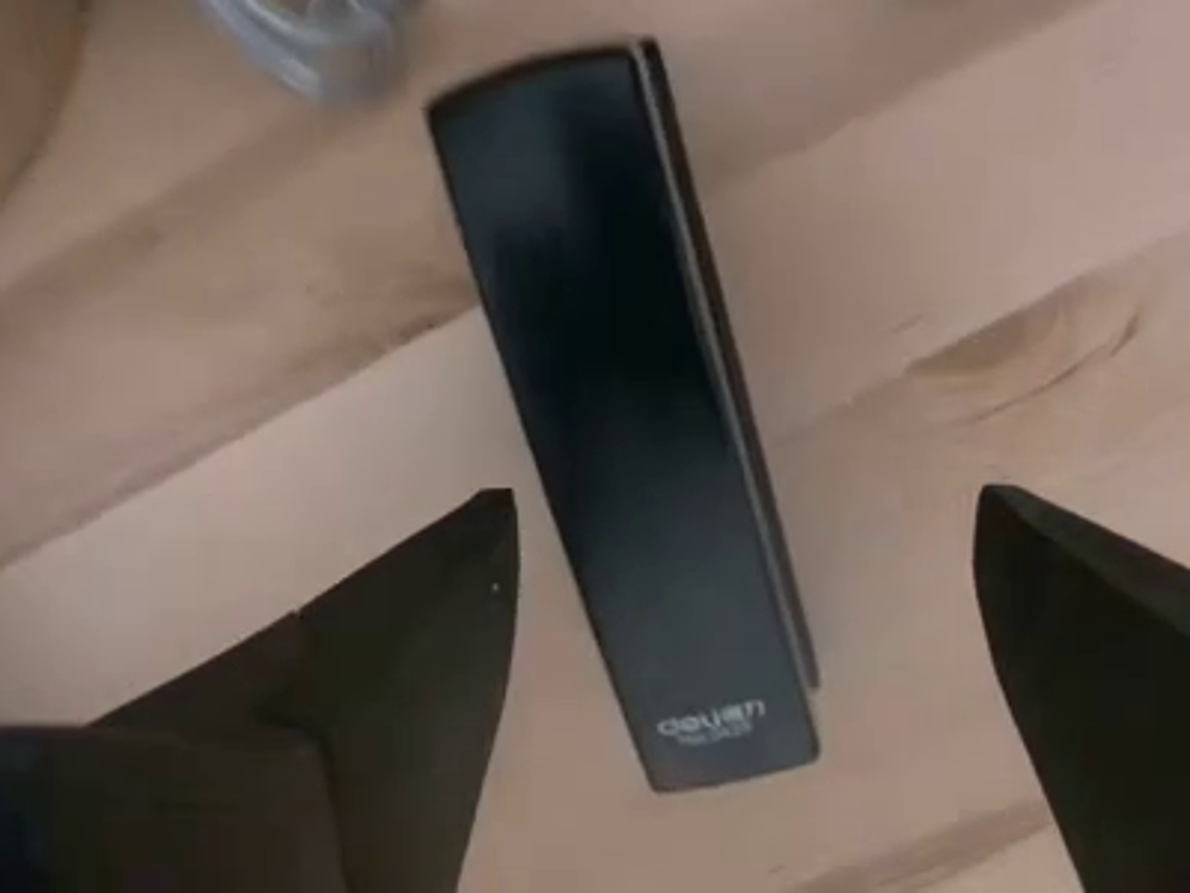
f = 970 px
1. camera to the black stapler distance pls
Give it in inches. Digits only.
5.0
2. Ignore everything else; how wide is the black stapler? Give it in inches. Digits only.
1.2
